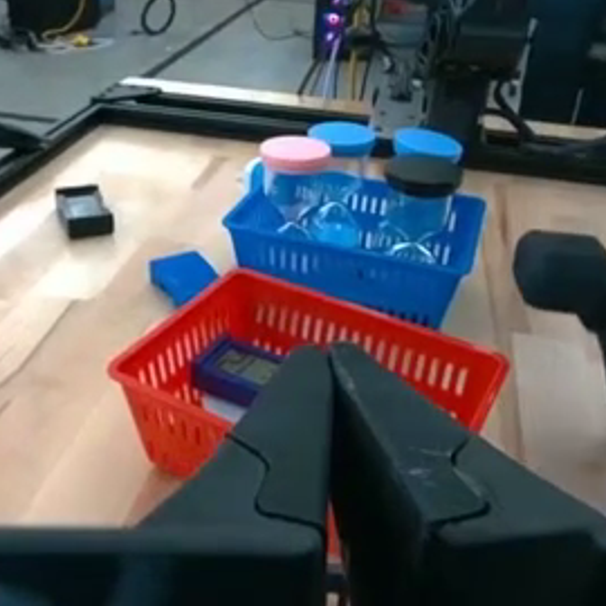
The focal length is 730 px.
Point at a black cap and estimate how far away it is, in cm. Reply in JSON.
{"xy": [425, 178], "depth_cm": 41.4}
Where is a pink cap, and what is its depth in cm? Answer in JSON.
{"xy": [295, 155], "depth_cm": 43.7}
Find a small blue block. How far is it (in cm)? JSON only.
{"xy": [180, 272], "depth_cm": 48.1}
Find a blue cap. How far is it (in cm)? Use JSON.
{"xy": [351, 138], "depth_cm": 46.7}
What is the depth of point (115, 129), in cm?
75.4
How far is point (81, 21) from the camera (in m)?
4.524
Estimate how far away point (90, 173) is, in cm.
65.3
